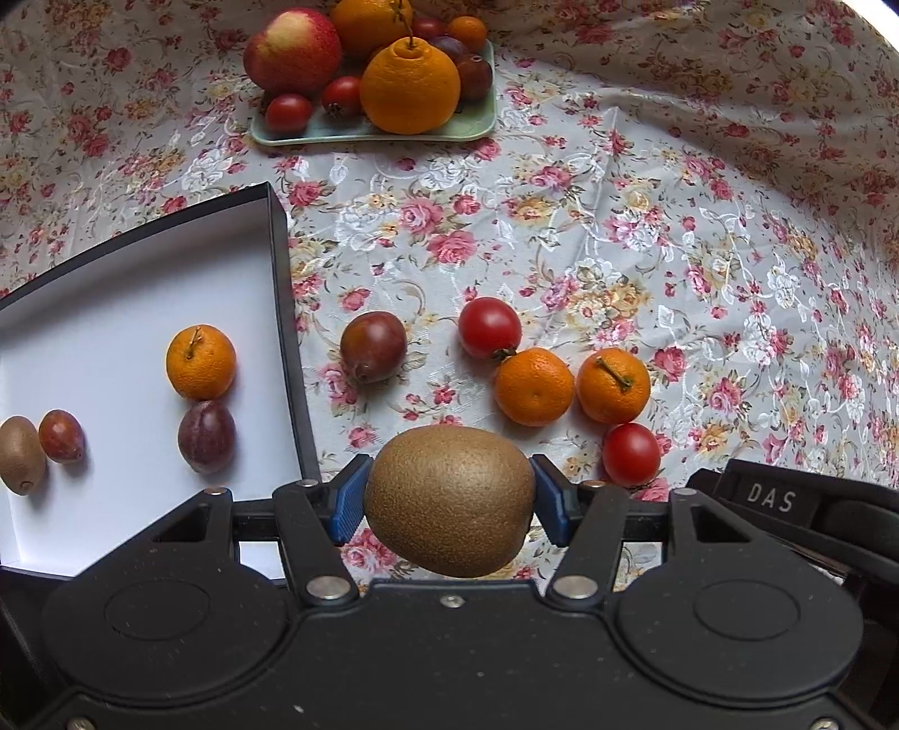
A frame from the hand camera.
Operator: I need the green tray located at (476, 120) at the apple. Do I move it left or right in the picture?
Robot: left
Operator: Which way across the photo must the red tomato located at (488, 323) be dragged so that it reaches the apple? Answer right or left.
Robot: left
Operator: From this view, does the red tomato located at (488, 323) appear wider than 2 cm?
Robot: yes
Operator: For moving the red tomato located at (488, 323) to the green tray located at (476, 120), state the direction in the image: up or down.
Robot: up
